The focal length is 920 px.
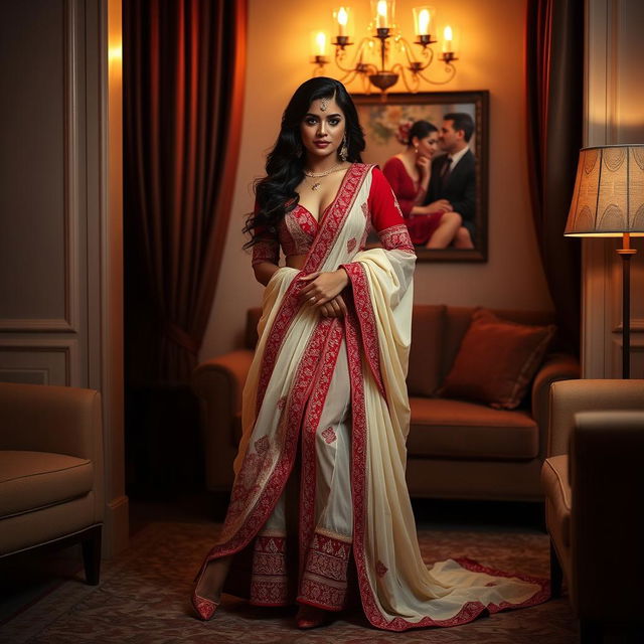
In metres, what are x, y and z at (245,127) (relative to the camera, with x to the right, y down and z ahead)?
(-0.41, -1.04, 4.91)

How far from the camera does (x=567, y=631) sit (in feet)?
8.87

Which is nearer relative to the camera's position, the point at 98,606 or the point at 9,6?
the point at 98,606

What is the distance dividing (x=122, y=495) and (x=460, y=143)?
2459mm

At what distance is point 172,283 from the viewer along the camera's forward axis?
471 centimetres

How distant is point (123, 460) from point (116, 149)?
1.22 meters

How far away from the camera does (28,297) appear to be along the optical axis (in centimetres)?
354

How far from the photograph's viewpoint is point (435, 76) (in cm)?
475

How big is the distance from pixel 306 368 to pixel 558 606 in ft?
3.65

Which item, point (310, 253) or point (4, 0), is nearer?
point (310, 253)

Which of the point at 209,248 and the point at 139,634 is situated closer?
the point at 139,634

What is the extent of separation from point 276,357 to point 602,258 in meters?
1.34

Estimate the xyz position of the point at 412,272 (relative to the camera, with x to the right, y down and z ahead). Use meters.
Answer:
(0.29, -0.16, 2.95)

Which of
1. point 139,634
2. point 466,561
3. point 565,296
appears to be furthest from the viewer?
point 565,296

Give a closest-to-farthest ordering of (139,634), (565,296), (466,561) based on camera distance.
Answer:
1. (139,634)
2. (466,561)
3. (565,296)

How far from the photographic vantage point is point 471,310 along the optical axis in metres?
4.58

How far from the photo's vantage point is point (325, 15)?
15.8ft

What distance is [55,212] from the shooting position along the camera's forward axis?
3.50 meters

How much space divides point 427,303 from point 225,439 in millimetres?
1456

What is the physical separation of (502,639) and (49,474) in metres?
1.47

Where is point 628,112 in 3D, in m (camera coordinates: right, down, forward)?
(1.11, -0.76, 3.34)

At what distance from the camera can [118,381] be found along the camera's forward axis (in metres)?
3.59

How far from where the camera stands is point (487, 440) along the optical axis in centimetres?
381
